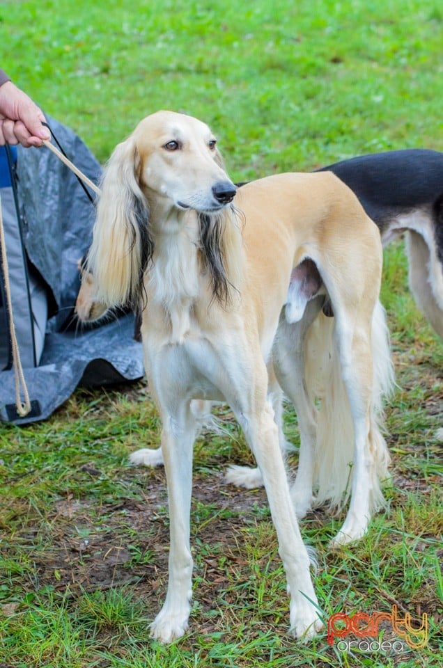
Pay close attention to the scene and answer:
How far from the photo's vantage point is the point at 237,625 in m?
2.42

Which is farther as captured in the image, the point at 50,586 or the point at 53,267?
the point at 53,267

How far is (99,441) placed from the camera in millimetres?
3764

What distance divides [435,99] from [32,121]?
563cm

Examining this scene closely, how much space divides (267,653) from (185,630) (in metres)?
0.27

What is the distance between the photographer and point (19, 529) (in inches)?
119

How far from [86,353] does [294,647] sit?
238 centimetres

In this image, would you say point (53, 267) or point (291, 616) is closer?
point (291, 616)

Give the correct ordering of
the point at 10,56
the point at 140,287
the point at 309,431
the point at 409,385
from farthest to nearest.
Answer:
the point at 10,56
the point at 409,385
the point at 309,431
the point at 140,287

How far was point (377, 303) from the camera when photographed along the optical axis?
312 cm

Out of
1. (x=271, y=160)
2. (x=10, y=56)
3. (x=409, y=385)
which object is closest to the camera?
(x=409, y=385)

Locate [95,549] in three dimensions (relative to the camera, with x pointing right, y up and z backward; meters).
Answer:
(-0.46, -0.79, -2.91)

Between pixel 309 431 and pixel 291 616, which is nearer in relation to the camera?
pixel 291 616

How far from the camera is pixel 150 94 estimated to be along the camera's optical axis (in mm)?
7988

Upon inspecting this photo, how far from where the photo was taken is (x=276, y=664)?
2.25 m

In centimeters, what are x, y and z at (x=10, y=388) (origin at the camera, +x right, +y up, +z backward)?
(-107, -28, -405)

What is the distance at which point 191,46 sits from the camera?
9.25m

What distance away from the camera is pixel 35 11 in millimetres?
10562

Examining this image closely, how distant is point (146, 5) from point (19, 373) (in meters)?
8.79

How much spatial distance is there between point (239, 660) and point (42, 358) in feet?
8.48

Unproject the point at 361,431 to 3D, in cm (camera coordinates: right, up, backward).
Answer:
(52, -36, -297)

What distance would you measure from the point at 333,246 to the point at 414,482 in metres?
1.03

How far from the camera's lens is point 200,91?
7.88 metres
